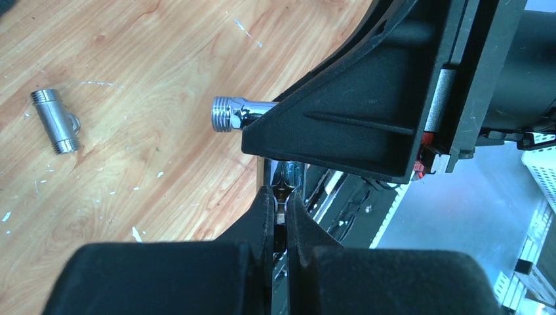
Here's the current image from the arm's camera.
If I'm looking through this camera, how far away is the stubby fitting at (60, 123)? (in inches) Estimated at 9.0 inches.
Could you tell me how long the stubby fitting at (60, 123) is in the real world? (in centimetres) close to 5.3 centimetres
